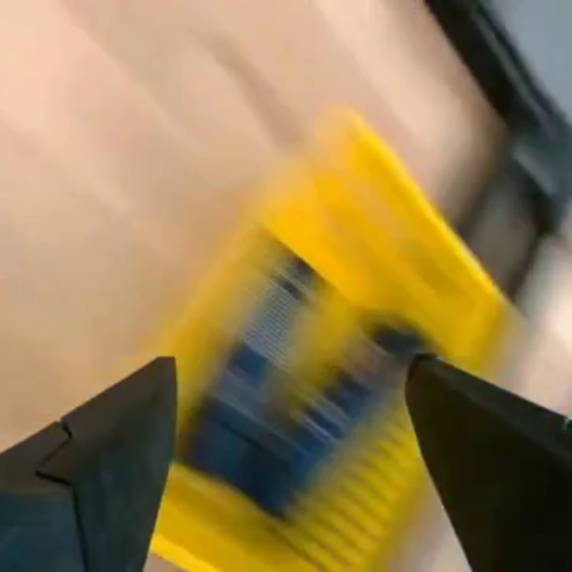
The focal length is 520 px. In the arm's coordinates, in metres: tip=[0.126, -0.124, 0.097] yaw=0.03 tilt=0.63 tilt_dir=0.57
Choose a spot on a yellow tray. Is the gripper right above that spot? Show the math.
Yellow tray: pixel (366, 302)
Where the gripper would land: (125, 328)
Gap right in the picture ~ 0.089 m
Gap up in the picture ~ 0.008 m
Picture right, in the arm's axes = (cos(yaw), sin(yaw)) = (cos(0.03), sin(0.03)) = (1.000, 0.030)
Picture up, in the arm's axes = (-sin(yaw), cos(yaw)) = (-0.030, 1.000)
Move = gap right * picture right + gap up * picture up = 0.089 * (1.000, 0.030) + 0.008 * (-0.030, 1.000) = (0.089, 0.011) m
Target = tip + move = (0.126, -0.124) + (0.089, 0.011) = (0.215, -0.113) m
Length of the move = sqrt(0.089**2 + 0.011**2) = 0.090 m
Lined up (within 0.02 m)? 0.090 >= 0.02, so no
